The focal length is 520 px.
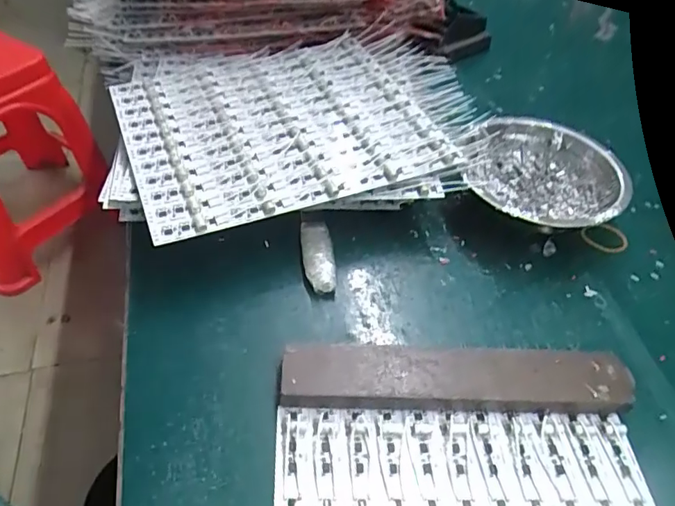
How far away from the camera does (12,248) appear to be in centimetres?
122.9

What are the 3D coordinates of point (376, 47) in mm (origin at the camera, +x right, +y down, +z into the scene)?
(35, -189, 474)

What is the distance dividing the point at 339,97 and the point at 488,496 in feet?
1.004

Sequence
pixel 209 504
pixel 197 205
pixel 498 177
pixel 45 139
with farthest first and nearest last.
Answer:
pixel 45 139 > pixel 498 177 > pixel 197 205 > pixel 209 504

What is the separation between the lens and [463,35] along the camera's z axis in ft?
1.916

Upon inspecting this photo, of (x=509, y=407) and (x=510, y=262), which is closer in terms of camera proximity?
(x=509, y=407)

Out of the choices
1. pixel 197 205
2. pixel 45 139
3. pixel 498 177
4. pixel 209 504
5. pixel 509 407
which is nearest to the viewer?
pixel 209 504

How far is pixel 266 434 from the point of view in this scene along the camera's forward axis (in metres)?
0.287

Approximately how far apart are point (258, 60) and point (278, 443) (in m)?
0.335

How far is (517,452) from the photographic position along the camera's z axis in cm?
29.2

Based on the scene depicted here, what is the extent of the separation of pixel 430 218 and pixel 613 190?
13.8cm

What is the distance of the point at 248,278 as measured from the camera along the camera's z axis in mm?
372

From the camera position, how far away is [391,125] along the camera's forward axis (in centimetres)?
40.4

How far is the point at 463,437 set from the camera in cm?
29.4

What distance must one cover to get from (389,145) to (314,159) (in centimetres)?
6.0

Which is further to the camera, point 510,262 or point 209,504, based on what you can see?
point 510,262

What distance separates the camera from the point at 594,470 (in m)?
0.290

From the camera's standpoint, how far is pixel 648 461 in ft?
0.970

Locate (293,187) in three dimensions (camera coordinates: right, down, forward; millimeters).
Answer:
(-31, -45, 356)

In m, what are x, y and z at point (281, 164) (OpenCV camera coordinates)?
(-0.041, -0.065, 0.372)

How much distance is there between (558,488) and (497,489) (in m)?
0.033

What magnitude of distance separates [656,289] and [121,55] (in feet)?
1.676
